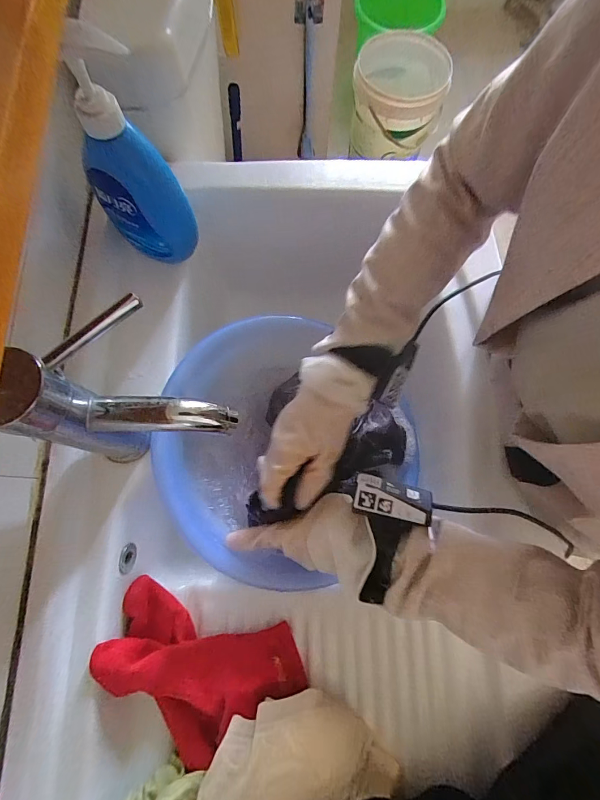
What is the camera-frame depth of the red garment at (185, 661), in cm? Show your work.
Opposite edges: (126, 591), (255, 715)
Real span across the view: about 18.4 cm
Span in pixels = sqrt((255 - 126)^2 + (715 - 591)^2) = 179 px
Focal length: about 360 px
Distance from the camera = focal length * real span / span in pixels = 360 * 18.4 / 179 = 37.0 cm
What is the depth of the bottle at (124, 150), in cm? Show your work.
Opposite edges: (65, 56), (192, 255)
Real span across the view: about 23.0 cm
Span in pixels = sqrt((192 - 65)^2 + (255 - 56)^2) = 236 px
Distance from the camera = focal length * real span / span in pixels = 360 * 23.0 / 236 = 35.1 cm
